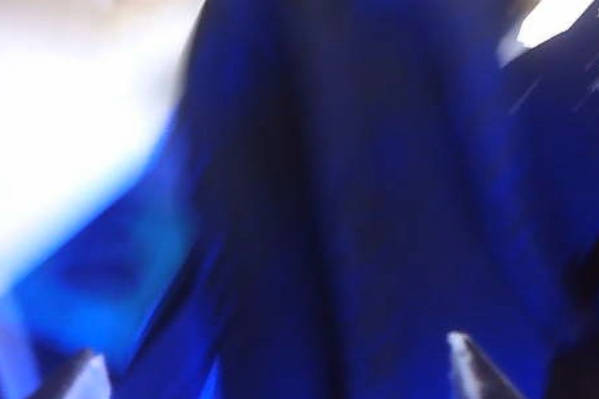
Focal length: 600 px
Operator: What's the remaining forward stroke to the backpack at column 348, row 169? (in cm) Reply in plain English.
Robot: 27.7 centimetres or so.
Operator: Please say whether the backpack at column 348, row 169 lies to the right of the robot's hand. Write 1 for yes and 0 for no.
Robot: 1
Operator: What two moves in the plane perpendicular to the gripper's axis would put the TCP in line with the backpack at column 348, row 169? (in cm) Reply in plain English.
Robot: Shift 1.6 centimetres right and 15.0 centimetres down.
